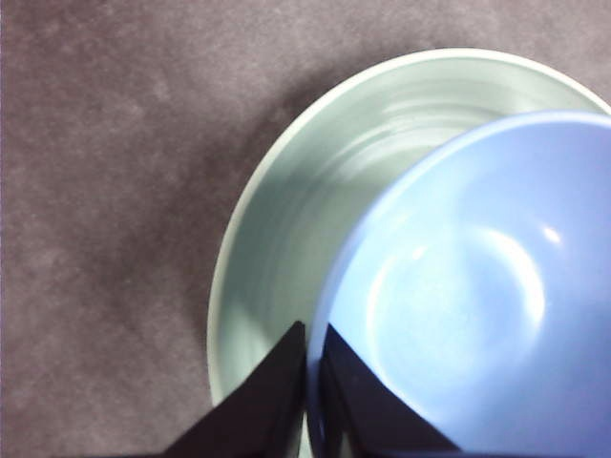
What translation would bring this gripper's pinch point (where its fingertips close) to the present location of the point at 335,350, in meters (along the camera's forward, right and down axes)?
(-0.023, 0.004, -0.002)

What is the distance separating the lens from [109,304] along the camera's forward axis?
150 mm

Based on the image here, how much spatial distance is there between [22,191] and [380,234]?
12.1 cm

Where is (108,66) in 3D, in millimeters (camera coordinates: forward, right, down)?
(155, -73, -58)

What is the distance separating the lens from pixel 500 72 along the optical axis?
16.6cm

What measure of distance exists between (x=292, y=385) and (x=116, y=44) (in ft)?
0.447

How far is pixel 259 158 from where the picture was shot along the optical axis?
165mm

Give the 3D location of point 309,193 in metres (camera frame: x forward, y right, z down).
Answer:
(0.159, -0.001, -0.013)

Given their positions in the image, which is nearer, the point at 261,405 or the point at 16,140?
the point at 261,405

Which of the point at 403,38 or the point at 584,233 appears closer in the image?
the point at 584,233

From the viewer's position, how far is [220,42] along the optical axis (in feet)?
0.542

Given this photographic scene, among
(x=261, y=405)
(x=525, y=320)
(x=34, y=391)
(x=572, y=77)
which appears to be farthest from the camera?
(x=572, y=77)

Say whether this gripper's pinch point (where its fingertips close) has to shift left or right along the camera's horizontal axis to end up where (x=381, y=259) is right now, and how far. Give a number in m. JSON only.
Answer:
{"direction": "right", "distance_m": 0.023}

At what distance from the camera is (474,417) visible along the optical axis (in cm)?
15.9

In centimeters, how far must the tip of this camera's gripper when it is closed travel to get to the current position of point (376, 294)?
3.8

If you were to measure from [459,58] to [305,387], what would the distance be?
0.425 ft

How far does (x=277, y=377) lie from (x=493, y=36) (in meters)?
0.180

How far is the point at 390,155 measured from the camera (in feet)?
0.561

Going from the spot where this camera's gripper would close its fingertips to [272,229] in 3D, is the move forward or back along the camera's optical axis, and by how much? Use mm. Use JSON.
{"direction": "forward", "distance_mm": 27}

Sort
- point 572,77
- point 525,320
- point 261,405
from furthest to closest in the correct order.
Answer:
1. point 572,77
2. point 525,320
3. point 261,405

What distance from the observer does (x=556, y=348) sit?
0.163m

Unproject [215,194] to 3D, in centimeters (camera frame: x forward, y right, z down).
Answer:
(16.1, -3.6, -1.3)

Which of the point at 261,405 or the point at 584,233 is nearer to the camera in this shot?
the point at 261,405

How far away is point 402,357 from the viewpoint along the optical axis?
0.157m

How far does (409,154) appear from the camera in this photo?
0.173 meters

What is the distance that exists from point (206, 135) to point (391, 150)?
7.1 cm

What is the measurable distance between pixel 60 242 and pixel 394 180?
4.48 inches
